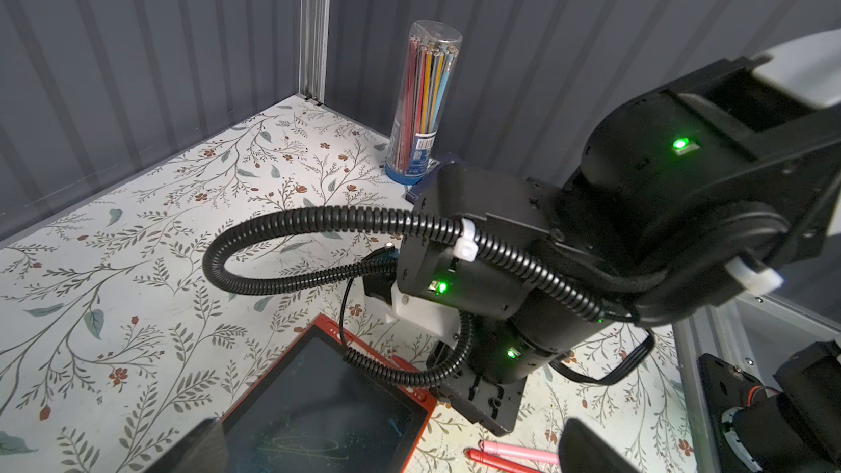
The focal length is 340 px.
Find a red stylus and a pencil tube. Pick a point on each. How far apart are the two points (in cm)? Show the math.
Red stylus: pixel (476, 454), depth ≈ 30.1 cm
Pencil tube: pixel (431, 49), depth ≈ 42.4 cm
Difference across the image ≈ 39.9 cm
Depth difference = 42.4 − 30.1 = 12.3 cm
Straight-line distance = √(difference across the image² + depth difference²) = √(39.9² + 12.3²) = 41.8 cm
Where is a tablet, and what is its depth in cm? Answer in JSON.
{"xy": [323, 431], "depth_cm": 28.9}
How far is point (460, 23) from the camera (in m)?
0.541
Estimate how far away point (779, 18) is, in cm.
39.2
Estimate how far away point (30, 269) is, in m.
0.331
